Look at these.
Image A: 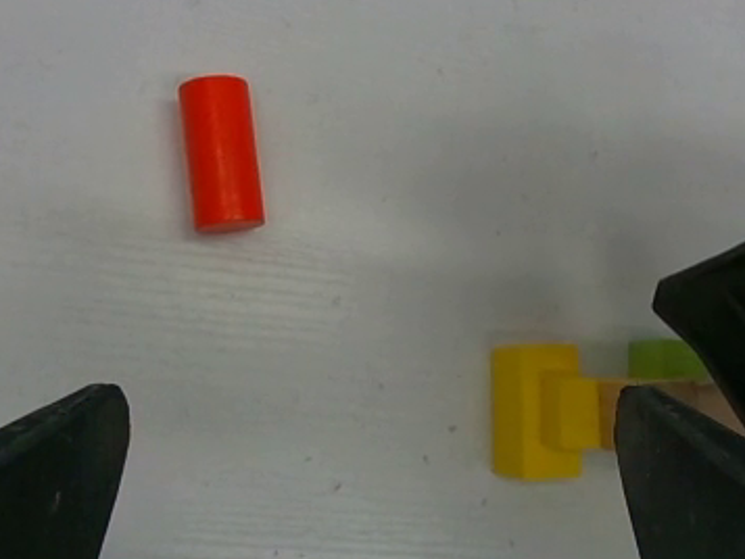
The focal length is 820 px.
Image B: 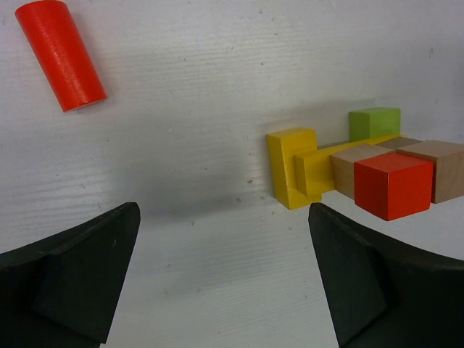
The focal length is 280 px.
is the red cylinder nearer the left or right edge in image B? left
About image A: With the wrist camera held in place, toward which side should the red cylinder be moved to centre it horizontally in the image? right
